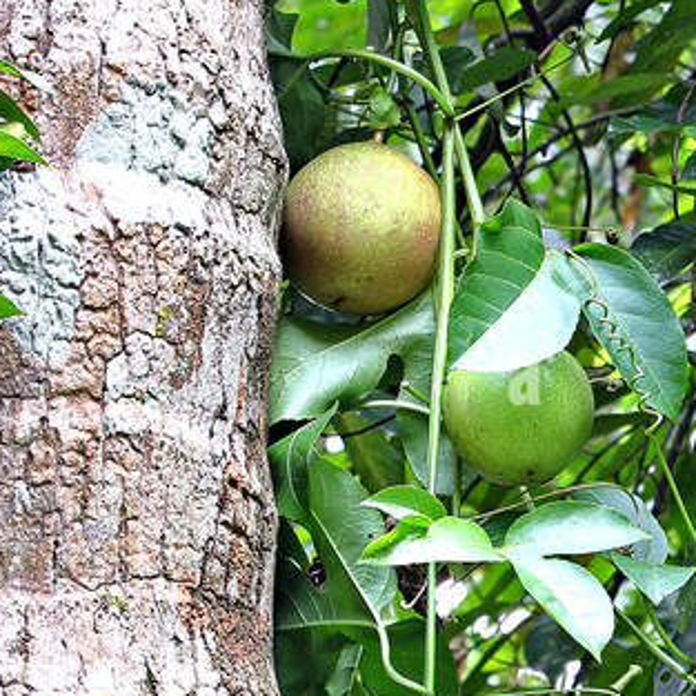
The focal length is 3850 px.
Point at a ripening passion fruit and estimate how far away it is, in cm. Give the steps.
Pixel: (359, 227)
Opposite edges: (348, 312), (374, 141)
Apparent size = √((374 - 348)² + (312 - 141)²) = 173 px
Actual size ≈ 7.4 cm
Distance = focal length × actual size / apparent size = 3850 × 7.4 / 173 = 164.7 cm
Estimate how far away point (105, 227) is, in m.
1.546
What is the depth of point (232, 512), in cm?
157.3
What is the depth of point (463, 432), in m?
1.642
